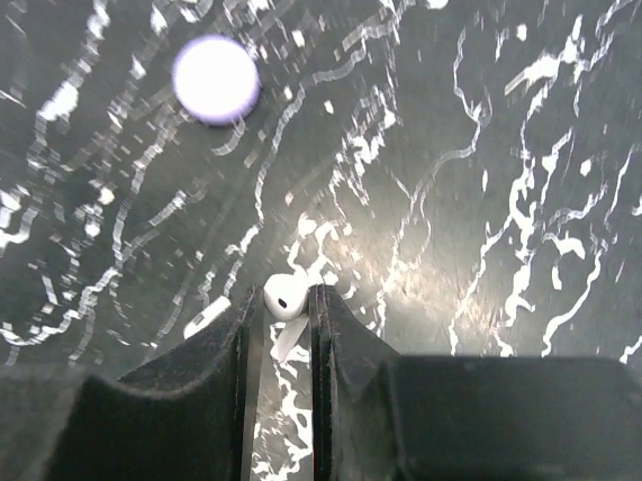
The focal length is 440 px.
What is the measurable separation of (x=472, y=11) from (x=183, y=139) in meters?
0.20

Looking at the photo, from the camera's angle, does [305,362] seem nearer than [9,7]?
Yes

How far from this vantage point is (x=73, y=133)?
0.899 feet

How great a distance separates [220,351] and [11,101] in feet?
0.93

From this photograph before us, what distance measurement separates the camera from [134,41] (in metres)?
0.28

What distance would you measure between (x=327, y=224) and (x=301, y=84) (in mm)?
88

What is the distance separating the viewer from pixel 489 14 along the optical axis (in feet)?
0.90

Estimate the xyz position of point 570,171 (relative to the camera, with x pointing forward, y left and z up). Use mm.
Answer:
(262, -147, 41)

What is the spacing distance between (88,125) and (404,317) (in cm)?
22.8

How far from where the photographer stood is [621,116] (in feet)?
0.87

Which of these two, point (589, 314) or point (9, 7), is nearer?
point (589, 314)

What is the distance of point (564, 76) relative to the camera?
0.878 feet

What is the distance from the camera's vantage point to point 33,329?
262mm

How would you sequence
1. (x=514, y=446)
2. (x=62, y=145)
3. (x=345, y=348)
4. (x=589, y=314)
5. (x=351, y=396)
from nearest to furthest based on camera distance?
(x=514, y=446)
(x=351, y=396)
(x=345, y=348)
(x=589, y=314)
(x=62, y=145)

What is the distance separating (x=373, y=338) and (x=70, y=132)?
0.26 meters

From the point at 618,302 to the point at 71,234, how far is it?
326 mm

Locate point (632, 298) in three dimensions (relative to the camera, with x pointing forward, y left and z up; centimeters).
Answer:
(25.3, -17.7, -3.3)

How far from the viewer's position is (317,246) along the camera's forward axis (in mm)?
262

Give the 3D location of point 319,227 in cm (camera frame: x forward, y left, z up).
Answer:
(26.3, 0.1, 0.8)

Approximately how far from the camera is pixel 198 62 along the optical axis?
255 mm

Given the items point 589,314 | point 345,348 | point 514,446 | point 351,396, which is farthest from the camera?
point 589,314

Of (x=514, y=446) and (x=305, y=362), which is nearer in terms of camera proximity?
(x=514, y=446)

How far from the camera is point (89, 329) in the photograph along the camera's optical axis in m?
0.26
